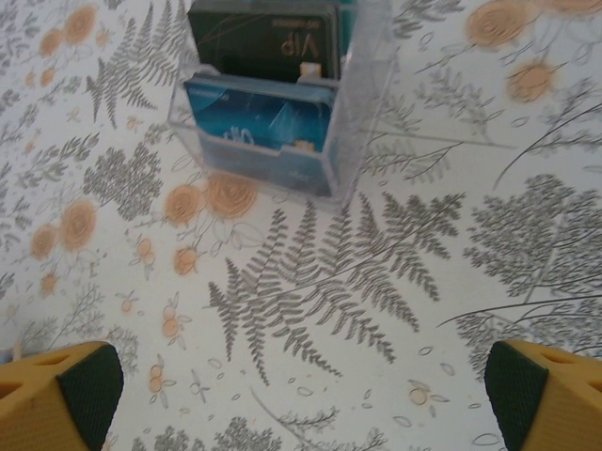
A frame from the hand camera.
| fingertip plane to the dark card @ 273,41 (cm) | 13.5 |
| Camera frame vertical offset sign from the gripper axis for the dark card @ 273,41 | up |
| the dark card @ 273,41 left-right offset from the gripper axis (cm; use signs: + is left) | +1.5 |
